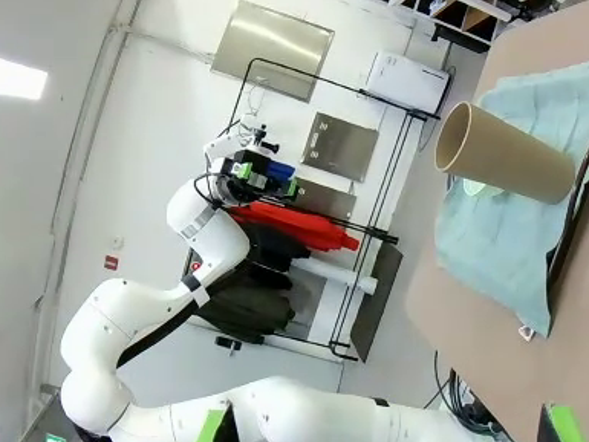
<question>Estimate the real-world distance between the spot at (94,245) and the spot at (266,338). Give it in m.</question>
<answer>1.513 meters</answer>
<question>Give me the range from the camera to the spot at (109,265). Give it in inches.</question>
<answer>162.8 inches</answer>
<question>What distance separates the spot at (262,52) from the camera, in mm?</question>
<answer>3975 millimeters</answer>
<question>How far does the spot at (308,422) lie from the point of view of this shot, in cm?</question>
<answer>82.9 centimeters</answer>
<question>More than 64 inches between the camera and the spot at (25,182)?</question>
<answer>yes</answer>
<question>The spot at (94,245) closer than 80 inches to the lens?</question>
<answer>no</answer>
